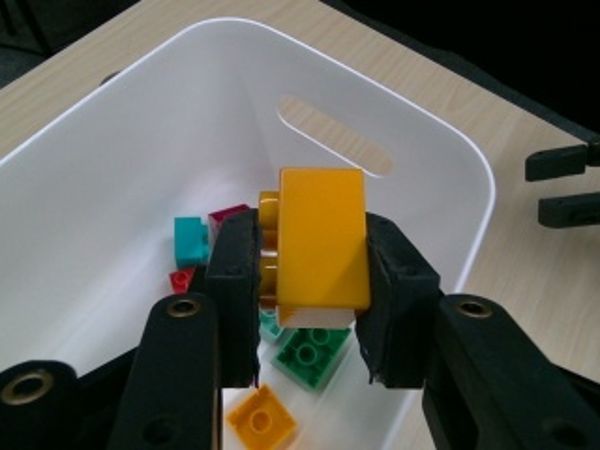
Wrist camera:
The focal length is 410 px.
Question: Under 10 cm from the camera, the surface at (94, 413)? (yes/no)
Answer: Yes.

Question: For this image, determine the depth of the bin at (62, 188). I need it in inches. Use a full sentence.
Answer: The bin at (62, 188) sits 7.7 in from the camera.

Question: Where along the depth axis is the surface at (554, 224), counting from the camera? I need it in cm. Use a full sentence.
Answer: The camera sees the surface at (554, 224) at a depth of 29.2 cm.

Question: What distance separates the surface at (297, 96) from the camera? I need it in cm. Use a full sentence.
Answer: The depth of the surface at (297, 96) is 24.5 cm.

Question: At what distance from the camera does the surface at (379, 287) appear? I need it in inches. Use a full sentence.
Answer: The estimated depth of the surface at (379, 287) from the camera is 3.3 in.

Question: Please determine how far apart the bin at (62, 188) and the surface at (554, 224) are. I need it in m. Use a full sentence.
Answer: The direct distance between the bin at (62, 188) and the surface at (554, 224) works out to 0.311 m.

